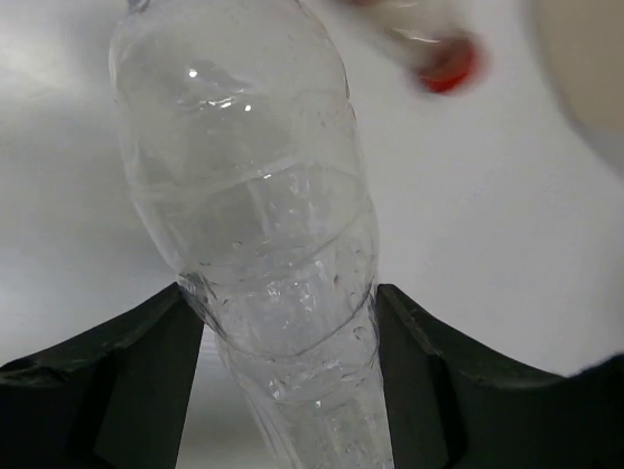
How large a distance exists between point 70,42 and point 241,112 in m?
0.119

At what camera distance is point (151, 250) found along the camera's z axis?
0.244 m

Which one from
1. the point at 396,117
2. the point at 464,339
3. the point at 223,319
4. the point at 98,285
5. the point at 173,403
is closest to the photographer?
the point at 464,339

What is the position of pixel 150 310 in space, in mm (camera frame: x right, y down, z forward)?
(-41, 19, 110)

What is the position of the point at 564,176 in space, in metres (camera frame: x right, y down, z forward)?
(0.248, -0.057, 0.433)

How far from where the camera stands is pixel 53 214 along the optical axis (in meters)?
0.216

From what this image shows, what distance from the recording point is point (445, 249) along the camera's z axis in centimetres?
36.6

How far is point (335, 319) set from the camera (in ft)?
0.643

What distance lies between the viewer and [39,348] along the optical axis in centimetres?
22.5

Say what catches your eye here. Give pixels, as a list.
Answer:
- clear bottle [245, 192]

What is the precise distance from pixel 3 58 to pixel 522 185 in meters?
0.391

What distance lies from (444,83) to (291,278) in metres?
0.182

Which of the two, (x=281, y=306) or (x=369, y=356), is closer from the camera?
(x=281, y=306)

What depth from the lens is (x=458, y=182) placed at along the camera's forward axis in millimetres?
358

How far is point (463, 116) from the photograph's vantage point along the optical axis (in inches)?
13.65

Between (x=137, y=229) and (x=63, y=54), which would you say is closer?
(x=63, y=54)

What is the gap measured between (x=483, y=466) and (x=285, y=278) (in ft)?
0.397

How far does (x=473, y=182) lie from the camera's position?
36.7 centimetres
